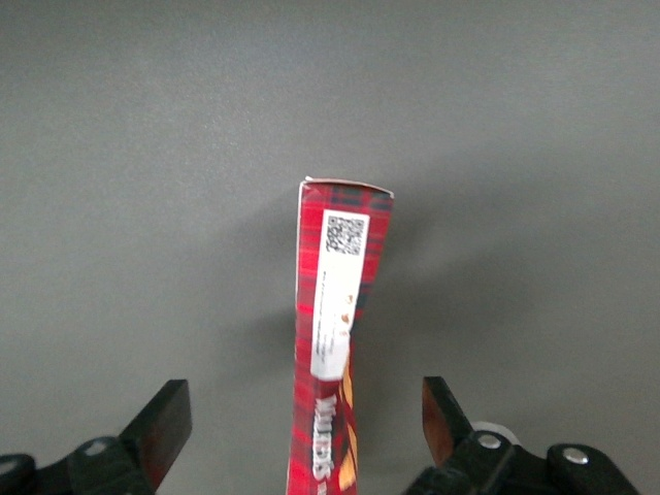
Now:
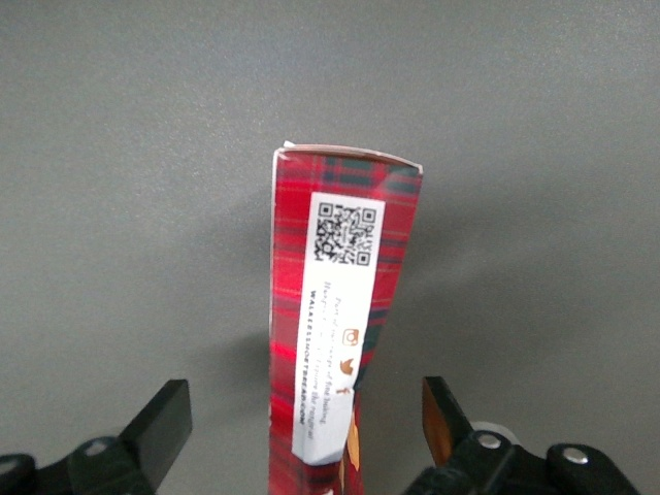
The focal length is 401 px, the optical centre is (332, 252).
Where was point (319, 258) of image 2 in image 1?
[328, 250]
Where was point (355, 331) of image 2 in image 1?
[350, 296]
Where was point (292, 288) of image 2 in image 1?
[311, 269]
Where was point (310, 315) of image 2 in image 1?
[323, 285]
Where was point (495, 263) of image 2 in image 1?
[457, 254]
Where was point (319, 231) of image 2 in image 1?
[328, 233]
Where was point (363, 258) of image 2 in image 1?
[355, 250]
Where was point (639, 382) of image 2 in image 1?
[567, 345]
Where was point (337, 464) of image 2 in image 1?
[340, 385]
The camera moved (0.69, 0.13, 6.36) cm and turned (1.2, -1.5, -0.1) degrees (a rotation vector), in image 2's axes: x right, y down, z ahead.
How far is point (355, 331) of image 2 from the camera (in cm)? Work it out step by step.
Match in image 1: (350, 296)
Lens distortion: small
Corrected for the turn = (350, 296) rotated by (-1.2, 1.5, 0.1) degrees = (361, 305)
Shift in y = 305 - 331 = -26 px
Pixels from centre = 305 - 252 = 53 px
Depth = (focal length * move down - pixels from centre * move ahead) / shift = (401 * 0.13 - 53 * 6.36) / (-26) = (52.13 - 337.08) / (-26) = -284.95 / (-26) = 11.0 cm
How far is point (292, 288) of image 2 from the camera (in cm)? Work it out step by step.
Match in image 1: (311, 269)
Lens distortion: small
Corrected for the turn = (311, 269) rotated by (-1.2, 1.5, 0.1) degrees = (321, 277)
Shift in x = 321 - 292 = 29 px
Pixels from centre = 321 - 332 = -11 px
Depth = (focal length * move right - pixels from centre * move ahead) / shift = (401 * 0.69 - (-11) * 6.36) / 29 = (276.69 - (-69.96)) / 29 = 346.65 / 29 = 12.0 cm
